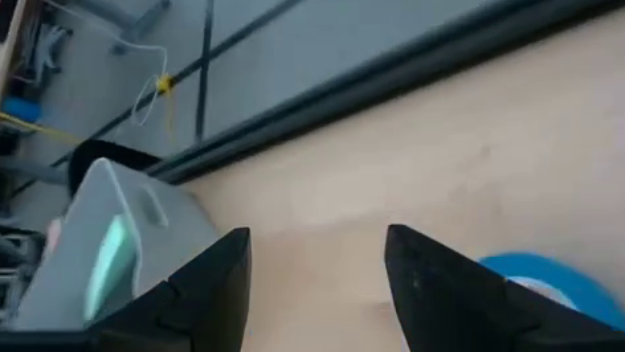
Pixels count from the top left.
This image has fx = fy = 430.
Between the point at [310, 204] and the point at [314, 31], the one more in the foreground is the point at [310, 204].
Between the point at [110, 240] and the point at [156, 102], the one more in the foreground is the point at [110, 240].
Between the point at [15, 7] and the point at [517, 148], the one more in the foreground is the point at [517, 148].
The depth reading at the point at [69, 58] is 3.86 m.
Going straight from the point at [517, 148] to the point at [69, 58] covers 4.51 m.
